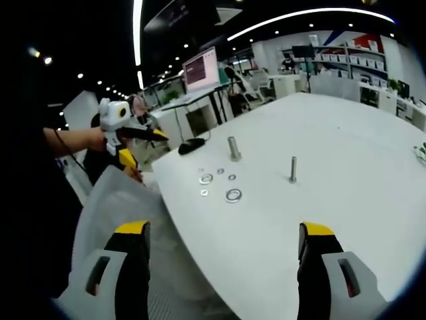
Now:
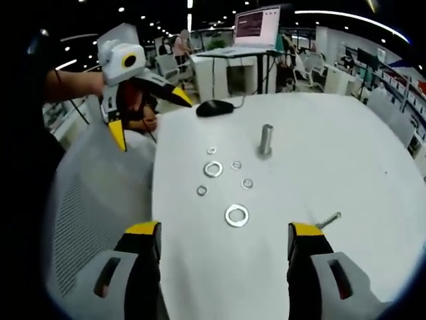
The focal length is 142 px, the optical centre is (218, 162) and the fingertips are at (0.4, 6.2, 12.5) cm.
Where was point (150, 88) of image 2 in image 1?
[136, 134]
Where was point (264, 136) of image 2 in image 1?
[231, 145]
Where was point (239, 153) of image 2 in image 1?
[219, 164]
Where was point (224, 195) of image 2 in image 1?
[219, 189]
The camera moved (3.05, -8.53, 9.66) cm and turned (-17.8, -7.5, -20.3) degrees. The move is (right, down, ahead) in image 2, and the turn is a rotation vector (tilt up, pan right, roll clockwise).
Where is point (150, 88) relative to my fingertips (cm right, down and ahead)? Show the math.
Same point in image 1: (136, 134)
Lens distortion: too large to triangulate
Depth by eye ≈ 22.0 cm
Right of the camera ≈ -13.0 cm
Down from the camera ≈ -14.2 cm
Offset = (right, down, depth) − fingertips = (-13.0, -14.2, 22.0) − (0.4, 6.2, 12.5) = (-13.4, -20.4, 9.5) cm
Between the fingers? no
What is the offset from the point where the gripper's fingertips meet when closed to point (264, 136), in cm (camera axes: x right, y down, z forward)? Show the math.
Same point in image 1: (231, 145)
Lens distortion: small
Without the rotation = (231, 145) rotated by (17.8, 7.5, 20.3) degrees = (266, 107)
Disparity in y = 107 − 136 = -29 px
Pixels from centre = 107 − 162 = -55 px
Depth = (focal length × move down − pixels from centre × move ahead) ÷ disparity = (142 × (-8.53) − (-55) × 9.66) ÷ (-29) = (-1211.26 − (-531.3)) ÷ (-29) = -679.96 ÷ (-29) = 23.4 cm
Right of the camera ≈ 8.0 cm
Down from the camera ≈ -4.6 cm
Offset = (right, down, depth) − fingertips = (8.0, -4.6, 23.4) − (0.4, 6.2, 12.5) = (7.6, -10.8, 10.9) cm
Between the fingers? no
